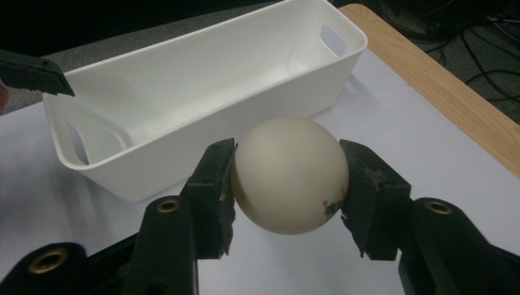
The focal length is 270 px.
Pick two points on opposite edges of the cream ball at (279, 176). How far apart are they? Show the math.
Real size ~ 3.2 cm
Opposite edges: (234, 176), (348, 176)
Apparent size = 348 - 234 = 114 px
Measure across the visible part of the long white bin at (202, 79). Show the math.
Real size ~ 26.5 cm
Opposite edges: (56, 151), (365, 49)
Apparent size = sqrt((365 - 56)**2 + (151 - 49)**2) = 325 px
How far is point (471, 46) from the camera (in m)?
1.409
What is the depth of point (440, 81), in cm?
39.3
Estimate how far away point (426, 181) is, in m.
0.288
